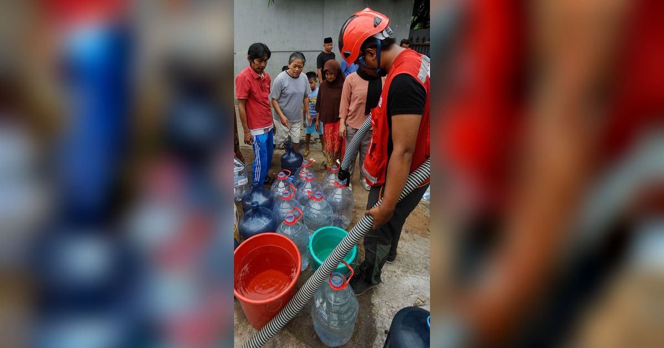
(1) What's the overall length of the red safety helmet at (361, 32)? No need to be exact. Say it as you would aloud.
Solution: twenty-seven centimetres
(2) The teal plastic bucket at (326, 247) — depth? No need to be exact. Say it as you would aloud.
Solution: two hundred sixteen centimetres
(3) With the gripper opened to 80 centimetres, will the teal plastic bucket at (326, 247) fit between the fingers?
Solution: yes
